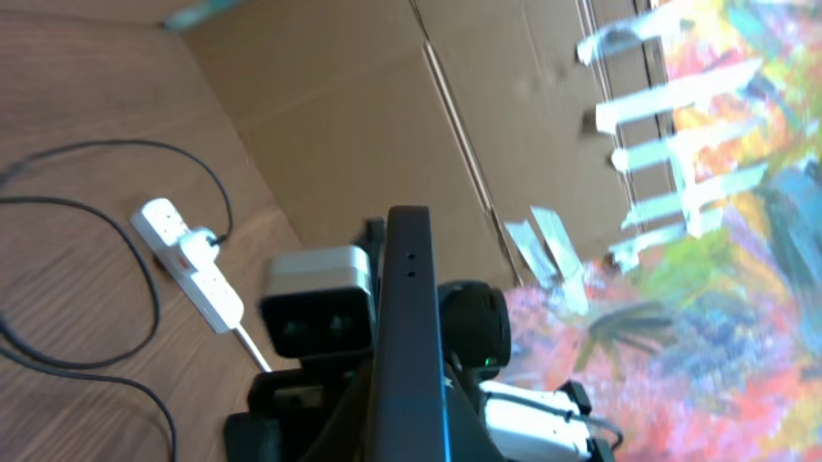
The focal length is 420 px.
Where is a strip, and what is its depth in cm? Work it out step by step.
Location: (691, 89)
Opposite edges: (597, 122), (756, 72)
Size in pixels = √((756 − 597)² + (122 − 72)²) = 167 px
Physical size ≈ 33.0 cm
Depth = focal length × physical size / size in pixels = 420 × 33.0 / 167 = 83.0 cm
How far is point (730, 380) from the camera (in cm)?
113.1
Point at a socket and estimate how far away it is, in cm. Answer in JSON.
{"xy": [161, 226], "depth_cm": 54.4}
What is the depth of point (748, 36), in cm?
81.5
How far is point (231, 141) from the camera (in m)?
0.855
